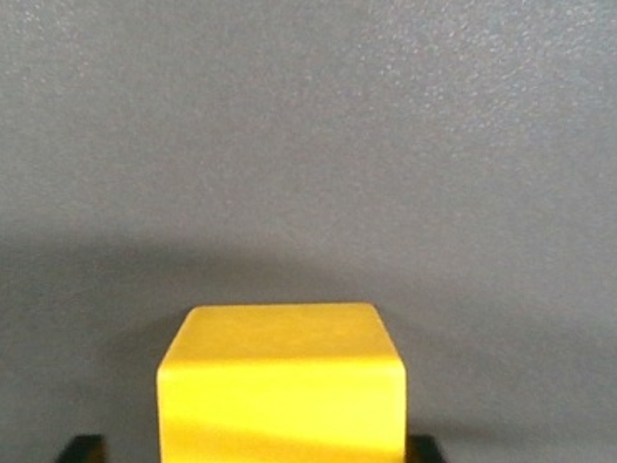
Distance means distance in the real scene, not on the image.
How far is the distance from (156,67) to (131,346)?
0.247ft

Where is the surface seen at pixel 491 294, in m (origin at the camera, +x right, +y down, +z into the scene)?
(0.050, 0.017, 0.178)

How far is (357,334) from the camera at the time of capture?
0.474 ft

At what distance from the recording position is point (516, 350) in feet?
0.59

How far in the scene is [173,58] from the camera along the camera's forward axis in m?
0.17

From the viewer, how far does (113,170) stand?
169 millimetres

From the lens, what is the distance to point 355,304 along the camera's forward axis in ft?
0.57

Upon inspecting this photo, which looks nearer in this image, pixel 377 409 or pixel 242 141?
pixel 377 409

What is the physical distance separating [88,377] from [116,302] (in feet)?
0.07

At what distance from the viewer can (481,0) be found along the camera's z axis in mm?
169

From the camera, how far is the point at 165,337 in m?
0.17

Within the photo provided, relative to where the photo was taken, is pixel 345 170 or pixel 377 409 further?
pixel 345 170

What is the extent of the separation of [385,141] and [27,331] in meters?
0.11

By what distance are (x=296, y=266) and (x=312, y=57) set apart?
0.182 ft

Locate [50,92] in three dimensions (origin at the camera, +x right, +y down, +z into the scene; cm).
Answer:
(-6.8, -3.7, 16.6)

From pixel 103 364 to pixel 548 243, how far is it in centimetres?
12.6

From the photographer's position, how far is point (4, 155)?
16.7 centimetres

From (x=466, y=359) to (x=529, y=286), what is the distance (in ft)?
0.09

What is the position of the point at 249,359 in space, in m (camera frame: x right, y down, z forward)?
(-0.012, 0.025, 0.127)

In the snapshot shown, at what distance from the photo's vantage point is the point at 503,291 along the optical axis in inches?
7.00
